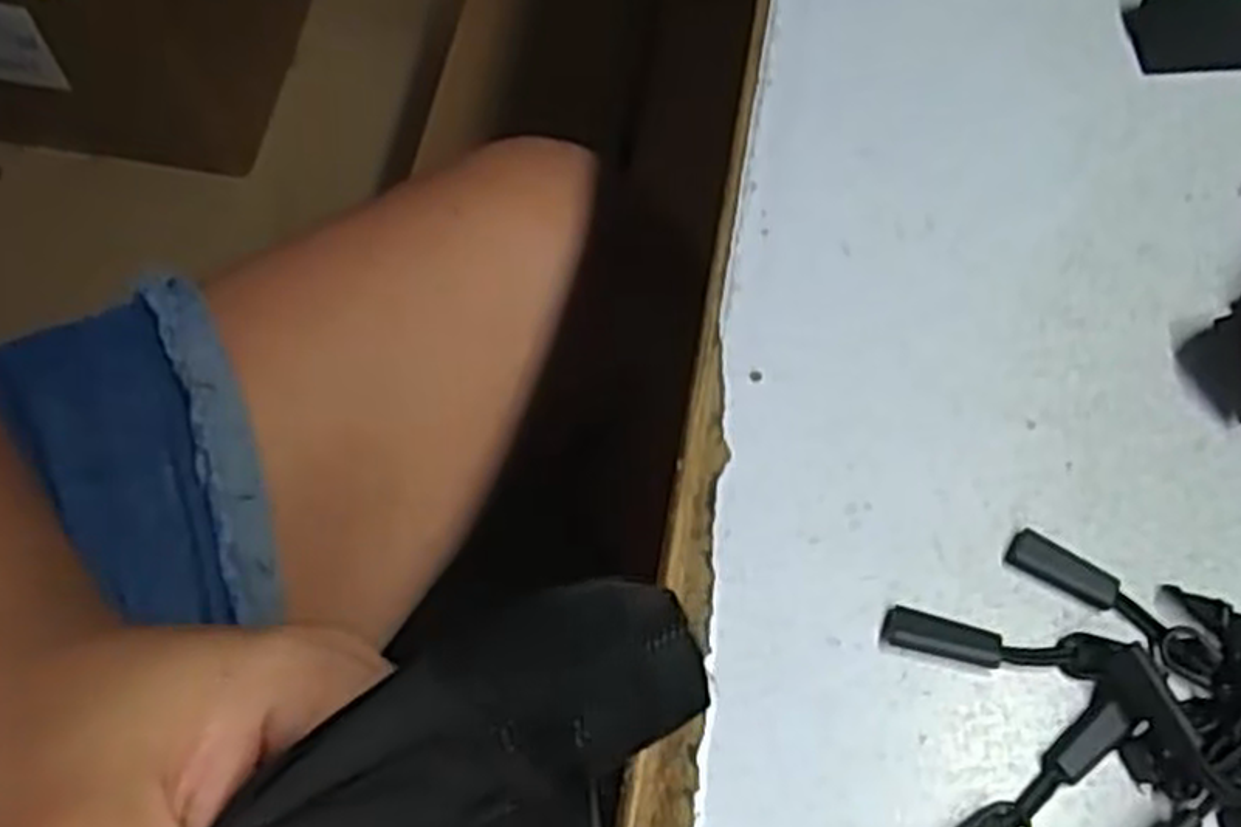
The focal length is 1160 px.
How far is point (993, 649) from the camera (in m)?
0.244
